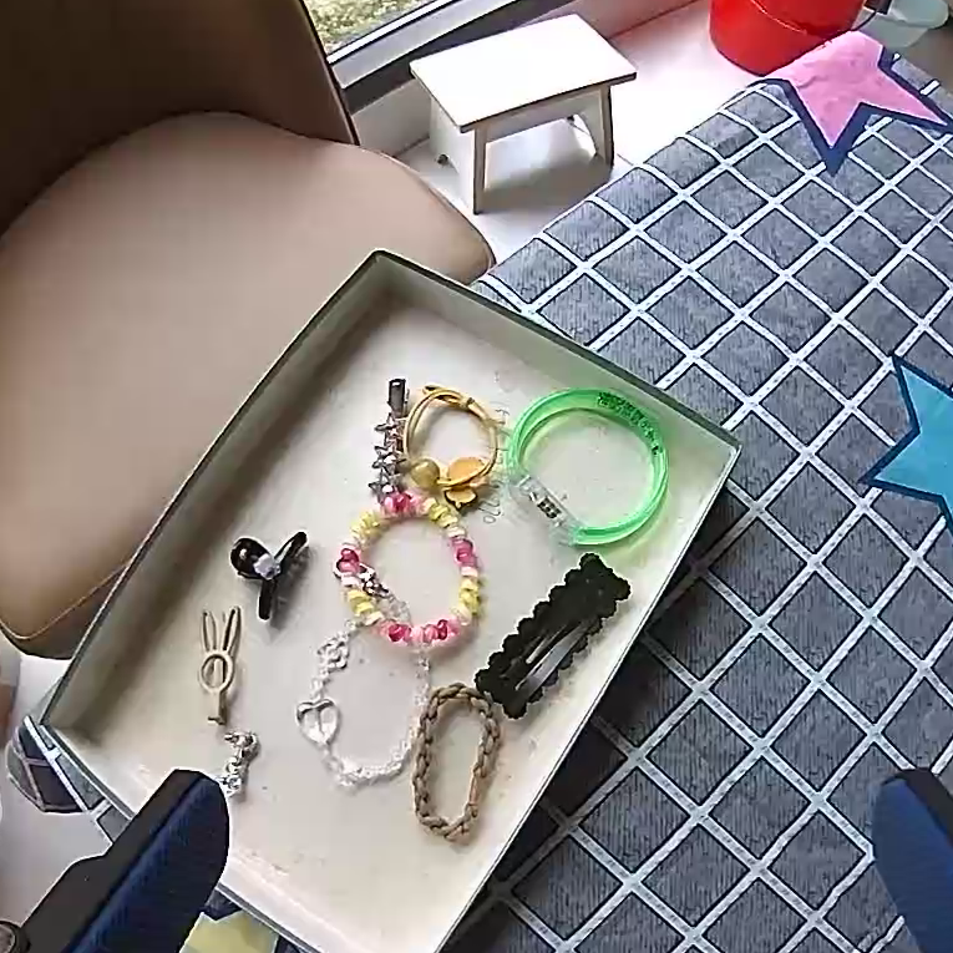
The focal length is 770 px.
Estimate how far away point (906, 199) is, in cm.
43.9
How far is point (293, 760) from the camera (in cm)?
33.2
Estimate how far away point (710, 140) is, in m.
0.439
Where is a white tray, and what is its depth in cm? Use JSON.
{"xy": [343, 871], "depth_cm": 31.9}
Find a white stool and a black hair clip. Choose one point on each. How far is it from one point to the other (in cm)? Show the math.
White stool: pixel (543, 72), depth: about 94.3 cm
Black hair clip: pixel (557, 629), depth: about 34.8 cm
Offset across the image: about 73.0 cm
Depth offset = 94.3 - 34.8 = 59.5 cm
Distance = sqrt(offset across the image^2 + depth offset^2) = sqrt(73.0^2 + 59.5^2) = 94.2 cm
